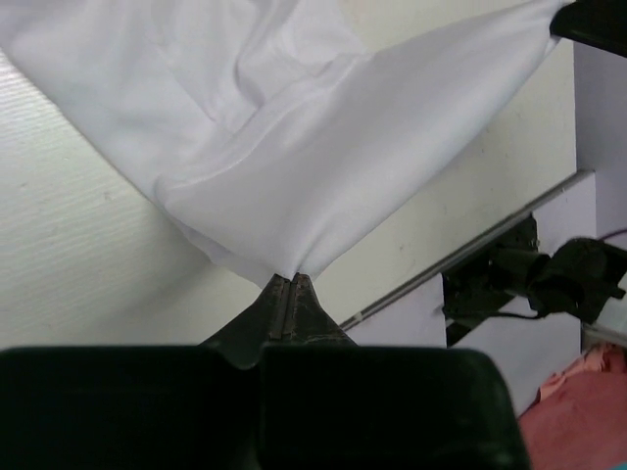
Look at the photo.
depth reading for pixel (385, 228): 41.9 cm
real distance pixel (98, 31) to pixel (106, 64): 2.0 cm
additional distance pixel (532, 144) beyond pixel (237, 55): 23.8 cm
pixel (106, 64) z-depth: 25.7 cm
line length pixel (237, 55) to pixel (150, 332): 23.0 cm
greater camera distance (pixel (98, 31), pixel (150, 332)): pixel (150, 332)
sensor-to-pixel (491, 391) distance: 3.2 cm
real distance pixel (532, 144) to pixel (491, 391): 61.0 cm
